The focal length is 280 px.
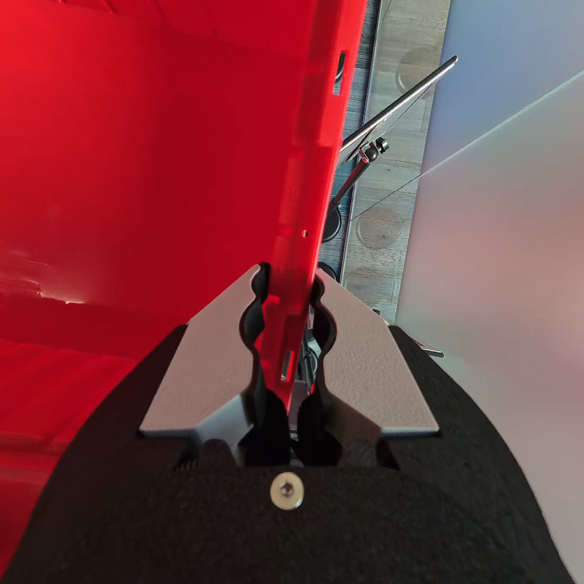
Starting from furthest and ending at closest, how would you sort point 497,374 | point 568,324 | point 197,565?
1. point 497,374
2. point 568,324
3. point 197,565

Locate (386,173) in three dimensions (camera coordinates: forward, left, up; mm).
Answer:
(1625, -547, 678)

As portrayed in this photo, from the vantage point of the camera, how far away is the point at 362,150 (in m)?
0.595

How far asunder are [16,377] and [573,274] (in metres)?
0.521

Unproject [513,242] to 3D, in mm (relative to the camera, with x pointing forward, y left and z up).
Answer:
(408, -322, 70)

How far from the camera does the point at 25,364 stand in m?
0.199

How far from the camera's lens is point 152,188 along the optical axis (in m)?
0.207

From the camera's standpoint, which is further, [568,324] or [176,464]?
[568,324]

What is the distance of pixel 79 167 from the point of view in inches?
8.05

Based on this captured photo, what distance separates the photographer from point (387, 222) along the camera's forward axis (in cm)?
165.7

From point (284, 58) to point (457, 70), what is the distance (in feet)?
2.142

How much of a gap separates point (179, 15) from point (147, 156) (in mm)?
84

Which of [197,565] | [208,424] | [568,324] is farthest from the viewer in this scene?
[568,324]

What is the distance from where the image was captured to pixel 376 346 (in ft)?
0.280

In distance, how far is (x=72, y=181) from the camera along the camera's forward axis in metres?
0.206

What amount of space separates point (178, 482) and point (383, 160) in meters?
1.834

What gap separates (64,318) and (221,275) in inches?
5.09

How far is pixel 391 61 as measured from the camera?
1.558m

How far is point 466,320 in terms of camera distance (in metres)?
0.490

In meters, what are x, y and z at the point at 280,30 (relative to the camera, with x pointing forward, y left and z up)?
(0.171, 0.007, 0.155)

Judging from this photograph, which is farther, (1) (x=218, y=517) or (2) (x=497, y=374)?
(2) (x=497, y=374)

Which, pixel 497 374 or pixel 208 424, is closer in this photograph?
pixel 208 424

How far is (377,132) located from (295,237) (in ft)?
1.752
